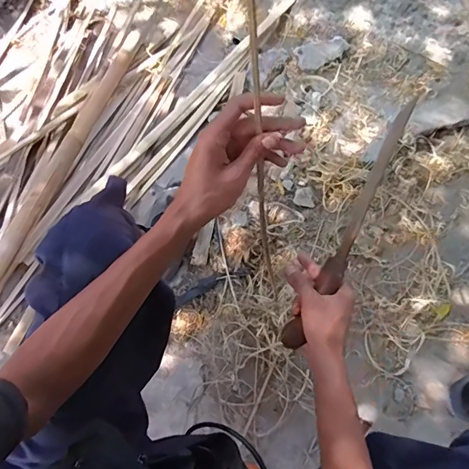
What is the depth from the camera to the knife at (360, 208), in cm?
55.7
